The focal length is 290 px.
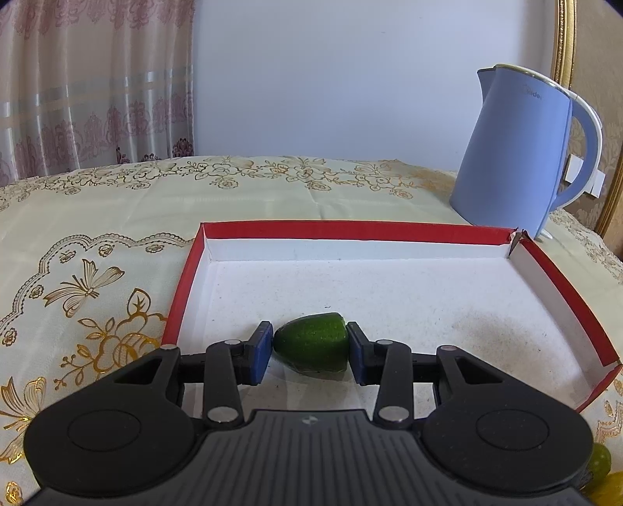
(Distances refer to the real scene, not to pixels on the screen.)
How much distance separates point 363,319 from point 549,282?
0.663ft

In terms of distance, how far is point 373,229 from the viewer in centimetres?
23.8

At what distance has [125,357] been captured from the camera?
0.476 feet

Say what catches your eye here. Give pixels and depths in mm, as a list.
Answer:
- table (117, 210): 281 mm

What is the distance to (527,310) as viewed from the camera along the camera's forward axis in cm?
21.2

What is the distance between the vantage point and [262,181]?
1.216ft

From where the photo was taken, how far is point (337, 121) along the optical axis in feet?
3.057

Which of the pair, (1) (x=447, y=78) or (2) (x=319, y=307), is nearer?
(2) (x=319, y=307)

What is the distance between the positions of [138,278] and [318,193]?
234mm

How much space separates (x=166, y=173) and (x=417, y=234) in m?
0.344

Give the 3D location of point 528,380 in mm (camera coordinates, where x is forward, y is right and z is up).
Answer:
(155, 160, -89)

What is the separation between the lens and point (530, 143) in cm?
26.4

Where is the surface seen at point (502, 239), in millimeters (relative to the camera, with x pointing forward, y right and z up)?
(263, 206, 20)

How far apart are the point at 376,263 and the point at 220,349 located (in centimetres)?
17.5

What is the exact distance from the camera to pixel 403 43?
0.695 meters

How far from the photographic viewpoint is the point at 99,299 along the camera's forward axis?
6.98 inches

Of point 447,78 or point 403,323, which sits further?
point 447,78

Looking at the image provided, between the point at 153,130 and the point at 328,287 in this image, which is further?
the point at 153,130
